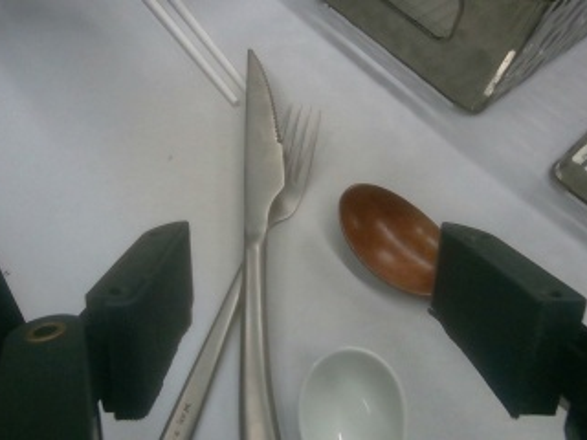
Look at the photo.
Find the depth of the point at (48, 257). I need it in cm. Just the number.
19.8
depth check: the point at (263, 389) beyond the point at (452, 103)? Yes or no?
no
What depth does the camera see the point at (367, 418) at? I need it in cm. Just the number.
15.9
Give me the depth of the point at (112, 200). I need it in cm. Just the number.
21.3
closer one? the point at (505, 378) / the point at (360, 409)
point at (505, 378)
